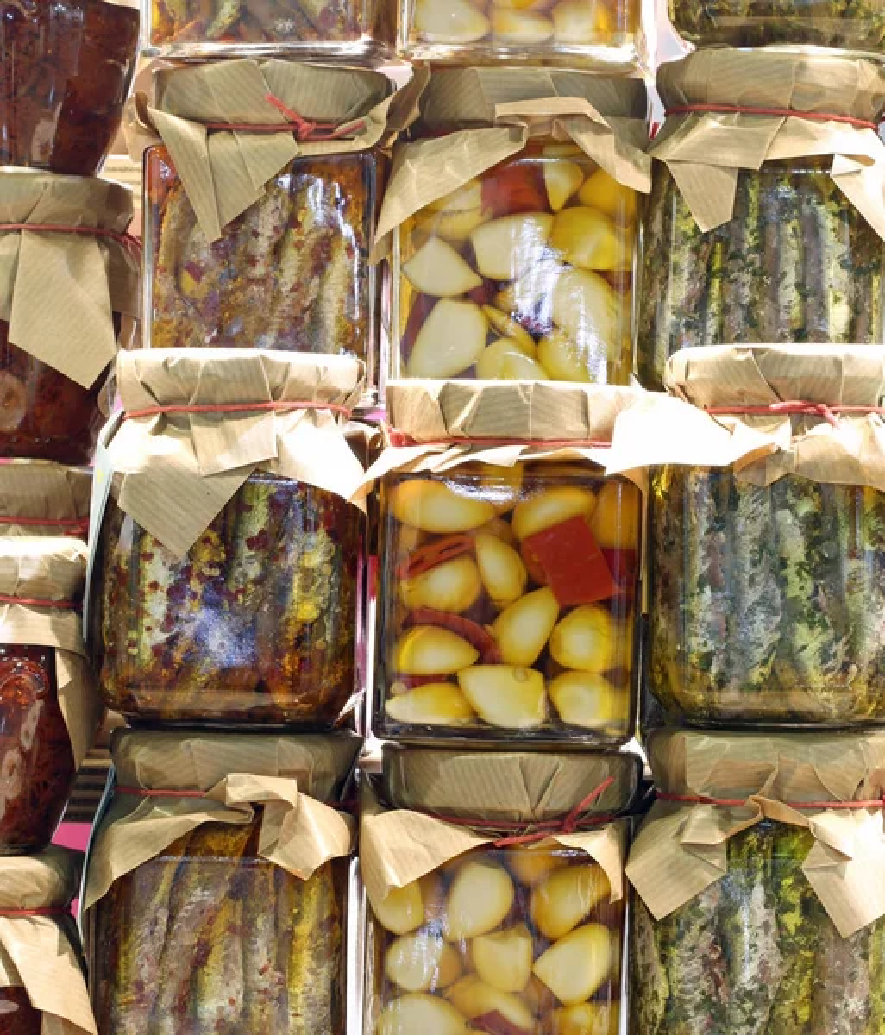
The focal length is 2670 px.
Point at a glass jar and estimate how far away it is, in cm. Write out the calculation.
Location: (506, 602)
Edges: (482, 737), (533, 464)
Apparent size = sqrt((533 - 482)**2 + (737 - 464)**2) = 278 px
Physical size ~ 8.4 cm
Distance from the camera = focal length * physical size / apparent size = 2670 * 8.4 / 278 = 80.7 cm
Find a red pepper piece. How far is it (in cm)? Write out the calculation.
Location: (458, 628)
Edges: (414, 609), (499, 651)
Apparent size = sqrt((499 - 414)**2 + (651 - 609)**2) = 95 px
Physical size ~ 2.9 cm
Distance from the camera = focal length * physical size / apparent size = 2670 * 2.9 / 95 = 81.5 cm
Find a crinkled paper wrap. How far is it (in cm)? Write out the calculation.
Location: (245, 104)
Edges: (131, 149), (418, 94)
Apparent size = sqrt((418 - 131)**2 + (149 - 94)**2) = 292 px
Physical size ~ 9.4 cm
Distance from the camera = focal length * physical size / apparent size = 2670 * 9.4 / 292 = 86.0 cm
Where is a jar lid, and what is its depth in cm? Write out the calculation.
Location: (509, 784)
Edges: (382, 780), (637, 784)
Apparent size = sqrt((637 - 382)**2 + (784 - 780)**2) = 255 px
Physical size ~ 7.8 cm
Distance from the camera = focal length * physical size / apparent size = 2670 * 7.8 / 255 = 81.7 cm
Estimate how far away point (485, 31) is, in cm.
85.1
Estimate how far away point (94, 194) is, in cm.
90.3
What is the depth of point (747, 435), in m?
0.799
